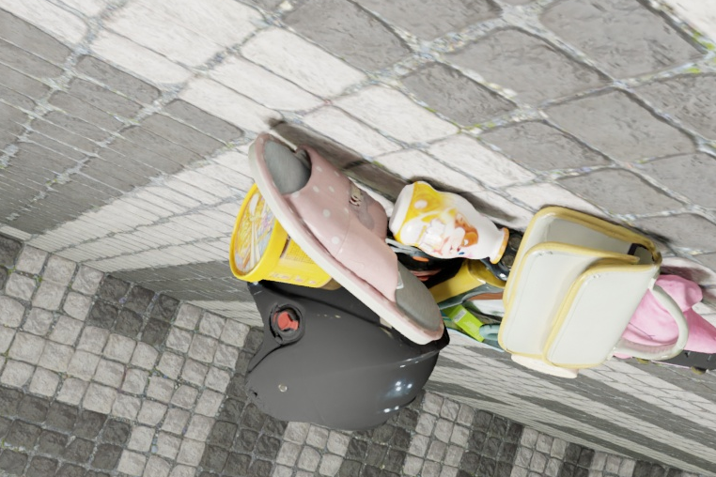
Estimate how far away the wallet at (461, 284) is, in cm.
101.8
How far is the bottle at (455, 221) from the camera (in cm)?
81.1
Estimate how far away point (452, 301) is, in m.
1.220
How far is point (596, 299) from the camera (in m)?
0.764
